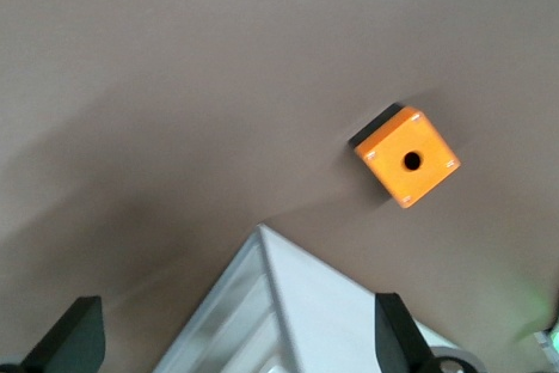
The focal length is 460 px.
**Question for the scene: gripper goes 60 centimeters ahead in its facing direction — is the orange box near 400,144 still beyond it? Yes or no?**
no

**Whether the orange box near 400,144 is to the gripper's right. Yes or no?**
yes

